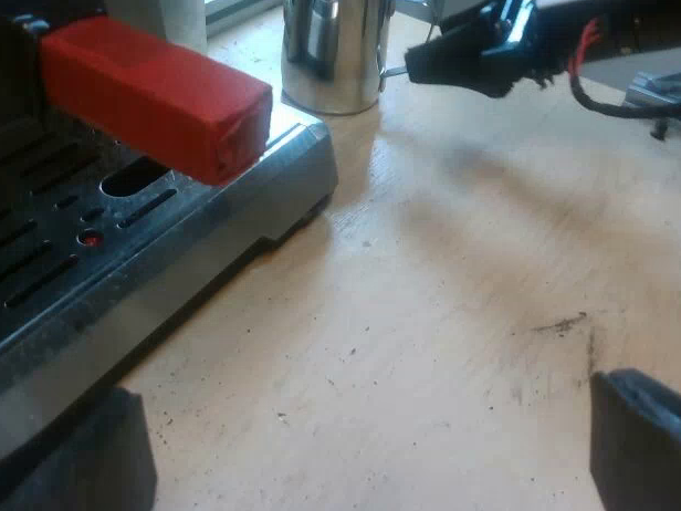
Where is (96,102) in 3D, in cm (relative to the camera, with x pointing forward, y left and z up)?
(13.7, 4.9, 3.1)

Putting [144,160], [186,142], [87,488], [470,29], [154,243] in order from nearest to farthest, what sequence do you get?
1. [87,488]
2. [186,142]
3. [154,243]
4. [144,160]
5. [470,29]

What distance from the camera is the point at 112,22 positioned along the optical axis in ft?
0.482

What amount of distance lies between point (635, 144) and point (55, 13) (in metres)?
0.482

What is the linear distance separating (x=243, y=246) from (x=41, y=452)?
0.855 ft

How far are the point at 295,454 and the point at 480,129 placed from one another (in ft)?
1.037

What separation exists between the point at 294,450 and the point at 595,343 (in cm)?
17.6

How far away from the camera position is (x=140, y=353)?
1.064 feet

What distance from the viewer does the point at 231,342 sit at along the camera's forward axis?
1.100 ft

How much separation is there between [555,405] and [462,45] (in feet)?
0.753

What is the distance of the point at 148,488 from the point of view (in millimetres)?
118

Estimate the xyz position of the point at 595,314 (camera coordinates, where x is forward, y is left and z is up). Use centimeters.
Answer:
(37.9, -14.4, -3.4)

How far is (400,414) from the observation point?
1.032 ft

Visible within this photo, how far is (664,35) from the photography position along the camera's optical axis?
360 mm

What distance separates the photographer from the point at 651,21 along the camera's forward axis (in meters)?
0.359

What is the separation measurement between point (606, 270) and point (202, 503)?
273 mm

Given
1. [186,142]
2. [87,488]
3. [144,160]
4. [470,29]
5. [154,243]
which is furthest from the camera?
[470,29]

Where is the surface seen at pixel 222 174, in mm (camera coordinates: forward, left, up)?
(132, 23, 16)

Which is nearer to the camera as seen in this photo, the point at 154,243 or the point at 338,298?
the point at 154,243

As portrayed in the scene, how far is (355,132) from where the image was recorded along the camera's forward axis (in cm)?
49.5

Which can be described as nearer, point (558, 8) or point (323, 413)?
point (323, 413)

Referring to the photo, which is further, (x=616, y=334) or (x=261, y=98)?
(x=616, y=334)

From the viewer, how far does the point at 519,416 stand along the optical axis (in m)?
0.321
